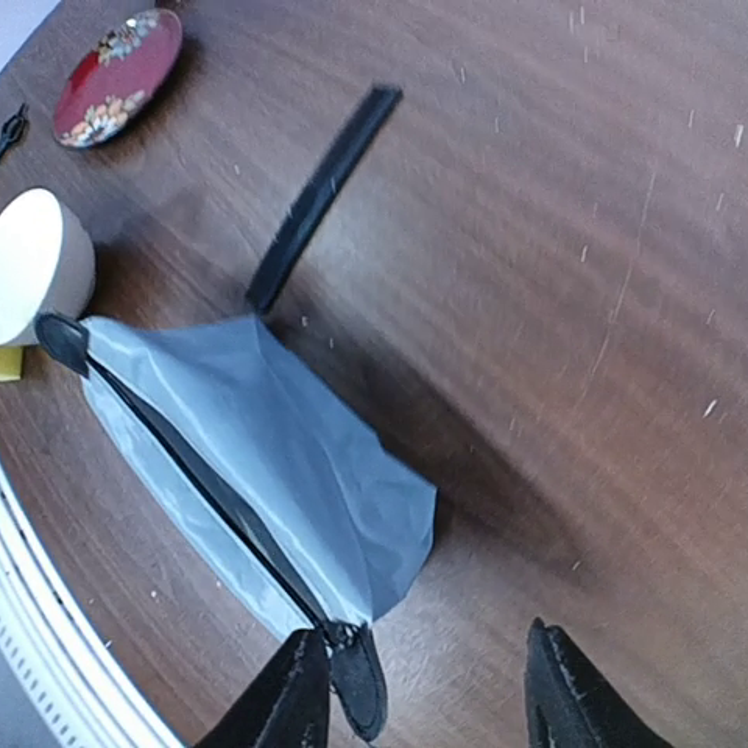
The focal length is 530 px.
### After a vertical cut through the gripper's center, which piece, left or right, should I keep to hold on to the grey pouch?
Left.

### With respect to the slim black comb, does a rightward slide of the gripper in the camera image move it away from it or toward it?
Away from it.

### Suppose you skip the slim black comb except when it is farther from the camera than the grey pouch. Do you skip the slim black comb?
No.

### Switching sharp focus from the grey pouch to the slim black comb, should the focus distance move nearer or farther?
Farther.

